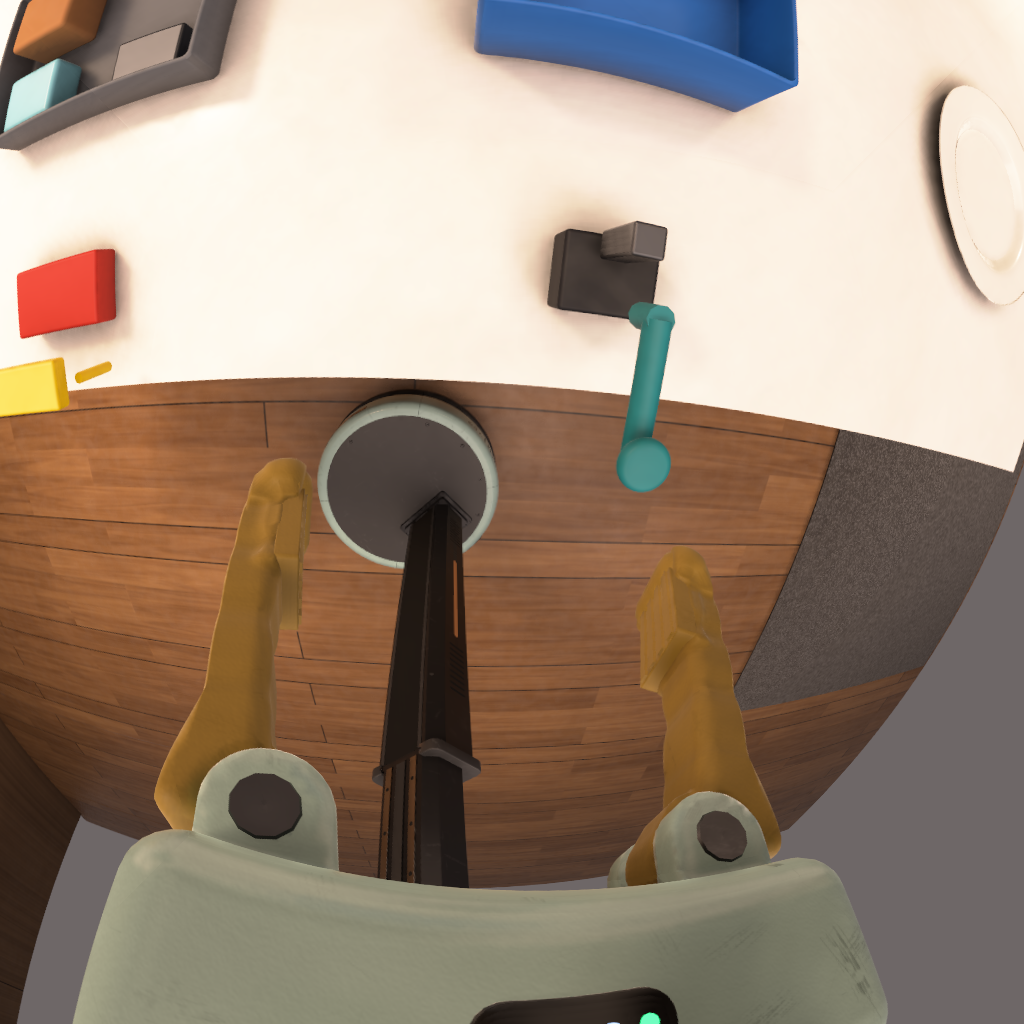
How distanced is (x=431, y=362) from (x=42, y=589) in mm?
2171

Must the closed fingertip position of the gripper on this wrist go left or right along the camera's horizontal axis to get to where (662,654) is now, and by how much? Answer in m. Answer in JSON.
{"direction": "right", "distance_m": 0.044}

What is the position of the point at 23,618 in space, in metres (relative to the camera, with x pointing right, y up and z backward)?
(-2.255, -0.492, -1.318)

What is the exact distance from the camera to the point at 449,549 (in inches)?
35.55

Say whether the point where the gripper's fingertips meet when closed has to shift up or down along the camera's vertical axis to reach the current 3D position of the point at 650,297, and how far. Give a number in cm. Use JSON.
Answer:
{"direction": "up", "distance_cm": 13.9}

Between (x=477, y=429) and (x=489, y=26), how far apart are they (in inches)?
35.38

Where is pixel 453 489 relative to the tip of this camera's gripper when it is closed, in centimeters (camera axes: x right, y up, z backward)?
(-12.5, 6.0, -92.9)

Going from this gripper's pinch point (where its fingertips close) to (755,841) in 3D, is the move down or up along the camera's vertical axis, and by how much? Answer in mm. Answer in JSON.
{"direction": "down", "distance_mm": 42}

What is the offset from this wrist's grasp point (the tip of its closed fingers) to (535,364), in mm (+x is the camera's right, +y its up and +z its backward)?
(23, 109, -174)

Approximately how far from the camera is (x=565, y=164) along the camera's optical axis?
0.247 m

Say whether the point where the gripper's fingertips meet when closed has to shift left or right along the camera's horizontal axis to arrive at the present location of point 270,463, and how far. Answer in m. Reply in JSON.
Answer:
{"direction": "left", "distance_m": 0.055}

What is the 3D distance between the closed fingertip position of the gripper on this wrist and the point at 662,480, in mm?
109

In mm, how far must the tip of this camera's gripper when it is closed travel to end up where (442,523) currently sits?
855

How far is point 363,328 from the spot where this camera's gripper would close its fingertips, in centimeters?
21.8

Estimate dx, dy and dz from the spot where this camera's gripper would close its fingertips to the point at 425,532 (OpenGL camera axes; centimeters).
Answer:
(-17.3, -3.3, -84.2)

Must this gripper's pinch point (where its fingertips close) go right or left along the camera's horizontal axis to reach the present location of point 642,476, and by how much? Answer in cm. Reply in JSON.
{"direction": "right", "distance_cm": 6.6}

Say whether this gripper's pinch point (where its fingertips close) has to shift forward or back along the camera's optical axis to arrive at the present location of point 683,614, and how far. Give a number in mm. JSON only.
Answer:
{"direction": "back", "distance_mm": 25}

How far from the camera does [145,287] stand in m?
0.243

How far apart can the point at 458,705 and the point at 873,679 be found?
8.969 ft

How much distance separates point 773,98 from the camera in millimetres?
221
